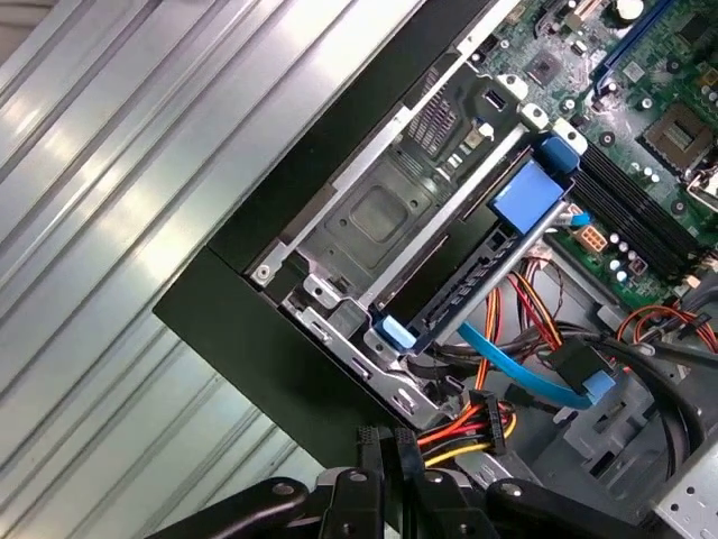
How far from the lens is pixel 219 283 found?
17.9 cm

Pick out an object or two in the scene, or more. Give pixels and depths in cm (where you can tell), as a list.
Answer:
- blue data cable [514, 368]
- disk [471, 280]: 20.1 cm

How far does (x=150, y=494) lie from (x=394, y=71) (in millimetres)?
366

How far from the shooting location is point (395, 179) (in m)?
0.349

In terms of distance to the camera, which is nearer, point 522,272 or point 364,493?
point 364,493

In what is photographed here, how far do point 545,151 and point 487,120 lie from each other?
0.043 metres

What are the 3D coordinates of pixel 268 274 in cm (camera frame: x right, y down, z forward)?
(-3.8, 0.0, 18.5)

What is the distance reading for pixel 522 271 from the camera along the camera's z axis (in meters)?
0.330

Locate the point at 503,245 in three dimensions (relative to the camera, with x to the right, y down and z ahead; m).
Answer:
(0.065, -0.013, 0.199)

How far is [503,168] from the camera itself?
198 millimetres

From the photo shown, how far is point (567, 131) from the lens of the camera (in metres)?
0.192

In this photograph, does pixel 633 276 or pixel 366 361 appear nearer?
pixel 366 361

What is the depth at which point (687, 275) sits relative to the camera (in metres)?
0.318

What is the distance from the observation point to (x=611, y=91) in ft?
1.067

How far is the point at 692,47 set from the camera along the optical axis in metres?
0.334

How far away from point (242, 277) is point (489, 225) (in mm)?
110

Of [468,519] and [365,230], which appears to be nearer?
[468,519]

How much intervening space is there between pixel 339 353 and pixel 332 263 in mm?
170
